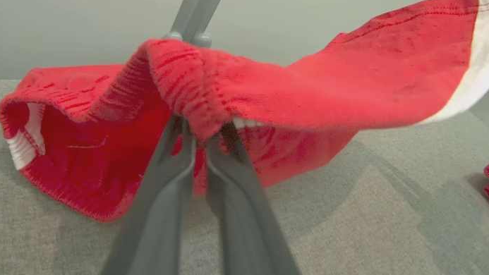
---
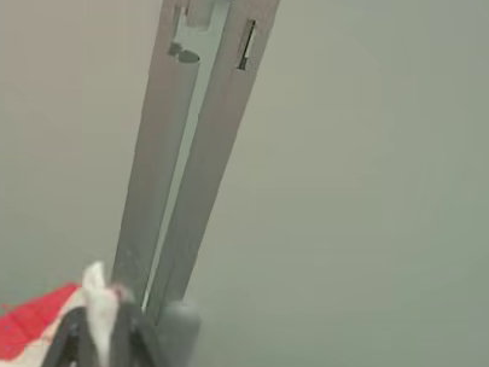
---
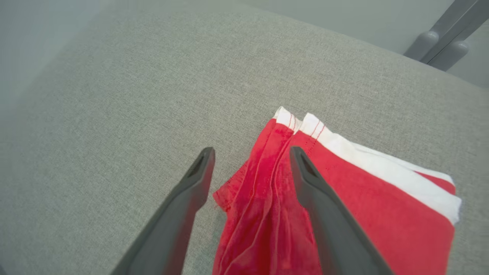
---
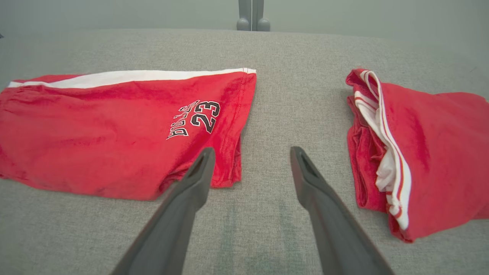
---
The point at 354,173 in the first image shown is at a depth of 34.3 centimeters.
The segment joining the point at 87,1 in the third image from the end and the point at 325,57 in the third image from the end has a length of 17.4 centimeters.
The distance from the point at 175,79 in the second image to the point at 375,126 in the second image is 14.9 centimeters.
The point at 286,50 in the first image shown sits 82.1 centimeters from the camera.
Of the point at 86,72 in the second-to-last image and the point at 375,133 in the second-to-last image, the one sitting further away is the point at 86,72 in the second-to-last image.
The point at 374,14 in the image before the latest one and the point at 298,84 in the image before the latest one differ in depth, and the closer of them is the point at 298,84 in the image before the latest one.
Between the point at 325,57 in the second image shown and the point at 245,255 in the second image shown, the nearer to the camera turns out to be the point at 325,57 in the second image shown.
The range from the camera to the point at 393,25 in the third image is 43.0 centimeters.
